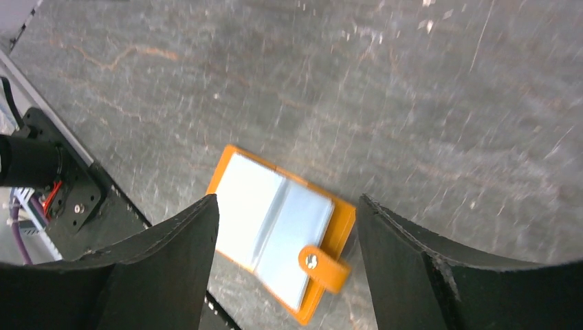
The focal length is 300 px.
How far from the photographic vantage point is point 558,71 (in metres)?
0.229

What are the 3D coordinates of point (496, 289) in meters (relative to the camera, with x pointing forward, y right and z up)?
(0.049, 0.034, -0.020)

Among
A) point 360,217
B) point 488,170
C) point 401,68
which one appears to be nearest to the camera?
point 360,217

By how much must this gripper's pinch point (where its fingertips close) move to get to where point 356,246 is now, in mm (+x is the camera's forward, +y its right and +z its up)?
(113, 60, -54)

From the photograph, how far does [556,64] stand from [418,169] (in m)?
0.130

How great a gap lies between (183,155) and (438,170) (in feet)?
0.851

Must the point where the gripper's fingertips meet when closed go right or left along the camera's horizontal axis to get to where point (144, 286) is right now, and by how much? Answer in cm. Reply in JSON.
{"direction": "left", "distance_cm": 3.4}

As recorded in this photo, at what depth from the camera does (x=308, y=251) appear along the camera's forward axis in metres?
0.223

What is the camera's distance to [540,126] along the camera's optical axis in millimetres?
228

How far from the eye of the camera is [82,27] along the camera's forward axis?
0.418 metres

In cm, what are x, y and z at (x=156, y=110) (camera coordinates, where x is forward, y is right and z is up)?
(35.5, -16.0, 6.7)

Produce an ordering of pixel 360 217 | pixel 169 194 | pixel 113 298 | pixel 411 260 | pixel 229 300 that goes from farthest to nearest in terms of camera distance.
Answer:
pixel 169 194, pixel 229 300, pixel 360 217, pixel 411 260, pixel 113 298

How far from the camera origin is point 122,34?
1.279 feet

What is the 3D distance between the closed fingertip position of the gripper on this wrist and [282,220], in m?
0.121

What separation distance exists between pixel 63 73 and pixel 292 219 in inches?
15.99

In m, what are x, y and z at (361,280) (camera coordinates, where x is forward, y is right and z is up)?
(0.257, 0.062, -0.100)

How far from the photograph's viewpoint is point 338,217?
0.756 ft

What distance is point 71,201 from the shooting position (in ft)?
1.215

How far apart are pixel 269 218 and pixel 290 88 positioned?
132 mm

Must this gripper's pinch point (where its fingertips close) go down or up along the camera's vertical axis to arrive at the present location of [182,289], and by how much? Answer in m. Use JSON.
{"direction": "down", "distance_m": 0.024}

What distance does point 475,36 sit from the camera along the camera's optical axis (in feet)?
0.824

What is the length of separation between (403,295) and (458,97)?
218 mm

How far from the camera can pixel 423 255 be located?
0.247 feet

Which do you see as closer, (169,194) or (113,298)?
(113,298)

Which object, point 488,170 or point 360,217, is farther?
point 488,170

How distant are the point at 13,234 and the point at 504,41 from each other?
597 millimetres

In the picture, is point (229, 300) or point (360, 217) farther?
point (229, 300)
